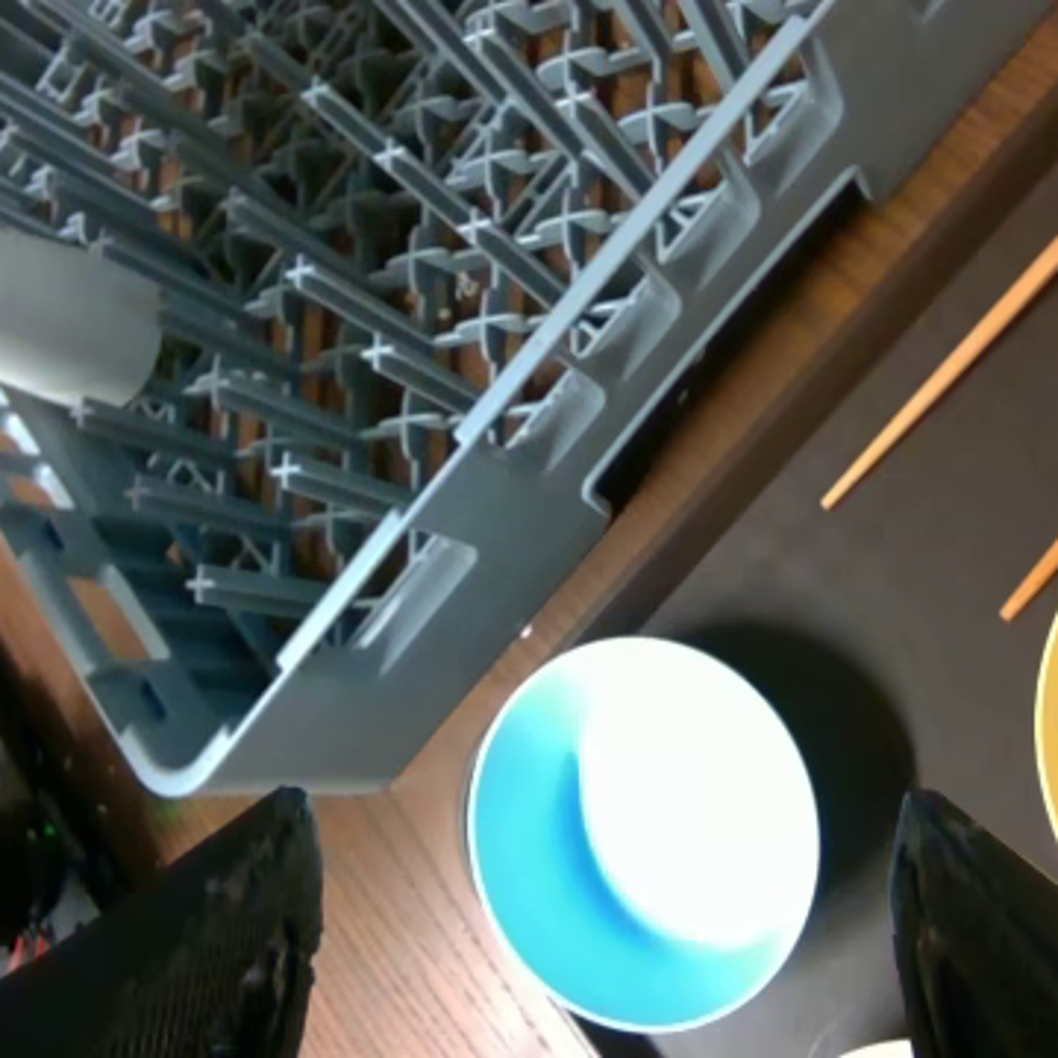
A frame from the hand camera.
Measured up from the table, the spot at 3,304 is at 10.9 centimeters.
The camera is 33.5 centimeters above the table.
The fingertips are 24.4 centimeters off the table.
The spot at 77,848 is 1.9 centimeters above the table.
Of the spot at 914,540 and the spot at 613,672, the spot at 613,672 is higher.
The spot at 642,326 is 5.8 centimeters above the table.
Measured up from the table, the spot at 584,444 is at 4.8 centimeters.
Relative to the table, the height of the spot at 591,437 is 4.7 centimeters.
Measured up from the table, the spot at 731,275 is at 4.4 centimeters.
